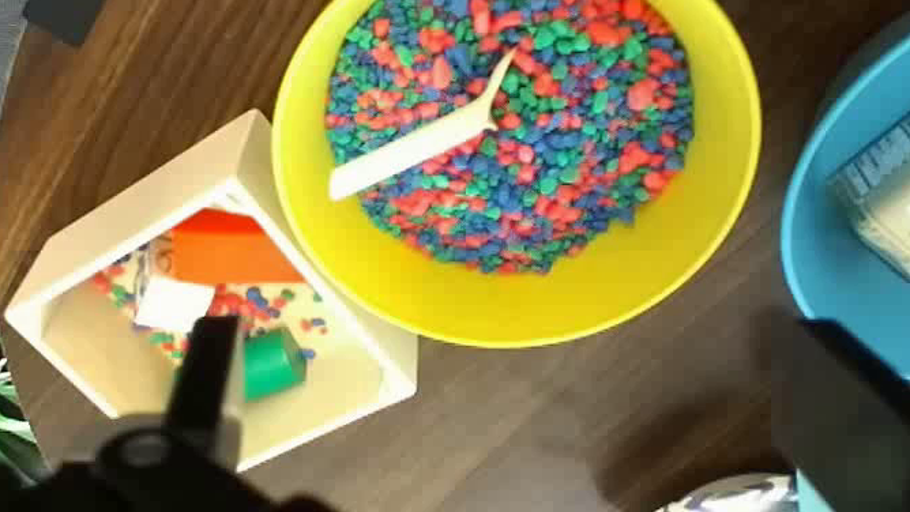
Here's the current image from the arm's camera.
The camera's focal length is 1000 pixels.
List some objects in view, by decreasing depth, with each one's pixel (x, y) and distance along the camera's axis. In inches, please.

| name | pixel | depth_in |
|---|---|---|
| white box | [367, 364] | 18.8 |
| orange plastic object | [210, 247] | 17.2 |
| white plastic spoon | [436, 138] | 13.1 |

